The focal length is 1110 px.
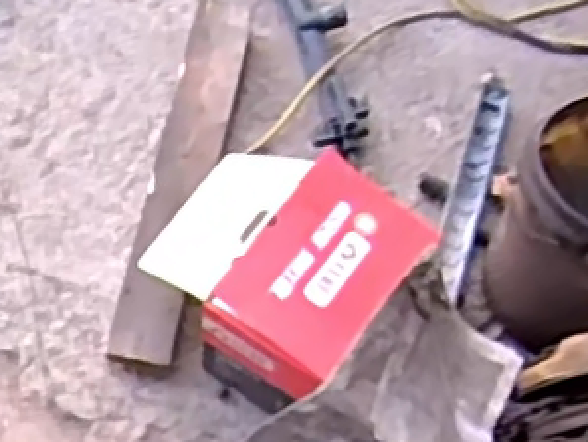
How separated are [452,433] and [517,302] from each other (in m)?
0.20

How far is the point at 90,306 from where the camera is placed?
1463mm

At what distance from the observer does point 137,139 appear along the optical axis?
1.57 m

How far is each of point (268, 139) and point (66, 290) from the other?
364mm

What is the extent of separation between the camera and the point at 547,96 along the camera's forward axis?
167.0 centimetres

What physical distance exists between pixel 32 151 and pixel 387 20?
55.8 cm

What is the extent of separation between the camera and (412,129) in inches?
64.05

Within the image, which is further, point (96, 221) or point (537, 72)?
point (537, 72)

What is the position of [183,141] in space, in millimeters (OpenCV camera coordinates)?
(-155, -110, 1543)

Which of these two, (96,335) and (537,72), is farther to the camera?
(537,72)

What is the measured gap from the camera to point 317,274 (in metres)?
1.30

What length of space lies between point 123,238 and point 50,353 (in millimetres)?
187

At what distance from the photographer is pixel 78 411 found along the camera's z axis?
141.3 cm

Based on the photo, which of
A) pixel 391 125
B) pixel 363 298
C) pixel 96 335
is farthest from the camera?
pixel 391 125

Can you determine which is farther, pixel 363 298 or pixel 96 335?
pixel 96 335

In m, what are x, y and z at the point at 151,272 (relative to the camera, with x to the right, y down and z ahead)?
(-0.178, 0.064, 1.374)

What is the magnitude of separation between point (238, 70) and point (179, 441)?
21.03 inches

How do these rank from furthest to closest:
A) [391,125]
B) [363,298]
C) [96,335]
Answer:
[391,125]
[96,335]
[363,298]

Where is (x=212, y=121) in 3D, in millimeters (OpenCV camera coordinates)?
(-114, -138, 1551)

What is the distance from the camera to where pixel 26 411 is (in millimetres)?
1416

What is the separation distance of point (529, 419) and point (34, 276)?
2.180 ft

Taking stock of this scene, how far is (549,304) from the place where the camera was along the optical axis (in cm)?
141.7

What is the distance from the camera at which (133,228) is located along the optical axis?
1505 mm
